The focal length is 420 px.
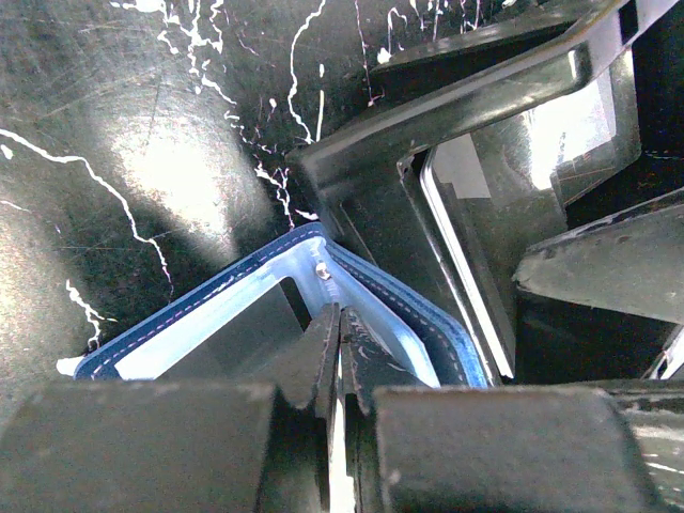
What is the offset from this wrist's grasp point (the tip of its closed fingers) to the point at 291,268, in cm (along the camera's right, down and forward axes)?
(-1.5, -1.7, -1.5)

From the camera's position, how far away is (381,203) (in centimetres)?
10.2

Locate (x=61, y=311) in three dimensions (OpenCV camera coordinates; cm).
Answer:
(-7.3, 1.3, 10.7)

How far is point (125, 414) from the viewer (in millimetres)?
32

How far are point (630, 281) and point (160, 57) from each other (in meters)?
0.134

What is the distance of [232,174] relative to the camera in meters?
0.124

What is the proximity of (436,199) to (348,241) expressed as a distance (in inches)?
1.02

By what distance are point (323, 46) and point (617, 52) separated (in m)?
0.083

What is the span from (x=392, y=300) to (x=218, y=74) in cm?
7.9

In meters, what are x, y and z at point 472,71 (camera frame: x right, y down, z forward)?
(0.032, -0.047, 0.103)

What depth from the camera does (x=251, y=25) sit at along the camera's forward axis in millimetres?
118

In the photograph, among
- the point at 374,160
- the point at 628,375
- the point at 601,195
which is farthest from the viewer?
the point at 601,195

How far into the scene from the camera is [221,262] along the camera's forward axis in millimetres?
128

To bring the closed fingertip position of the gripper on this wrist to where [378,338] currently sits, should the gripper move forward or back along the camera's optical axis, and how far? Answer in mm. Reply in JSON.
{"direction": "back", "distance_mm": 37}

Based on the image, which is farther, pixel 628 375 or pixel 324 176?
pixel 628 375

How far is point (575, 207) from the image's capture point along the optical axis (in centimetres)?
19.1

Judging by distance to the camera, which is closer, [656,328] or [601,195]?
[656,328]

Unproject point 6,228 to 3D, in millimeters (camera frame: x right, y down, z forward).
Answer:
(-80, -8, 97)

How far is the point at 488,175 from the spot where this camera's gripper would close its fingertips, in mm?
77

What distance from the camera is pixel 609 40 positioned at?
0.078 m

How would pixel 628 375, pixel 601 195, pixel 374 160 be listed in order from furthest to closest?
pixel 601 195, pixel 628 375, pixel 374 160

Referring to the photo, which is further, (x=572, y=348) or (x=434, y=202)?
(x=572, y=348)

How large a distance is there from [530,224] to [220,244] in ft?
0.418

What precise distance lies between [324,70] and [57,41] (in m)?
0.072

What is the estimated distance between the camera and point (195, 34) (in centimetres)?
11.1

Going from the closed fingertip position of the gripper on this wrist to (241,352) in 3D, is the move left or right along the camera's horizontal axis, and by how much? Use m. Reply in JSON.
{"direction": "left", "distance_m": 0.031}

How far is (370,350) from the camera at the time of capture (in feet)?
0.322
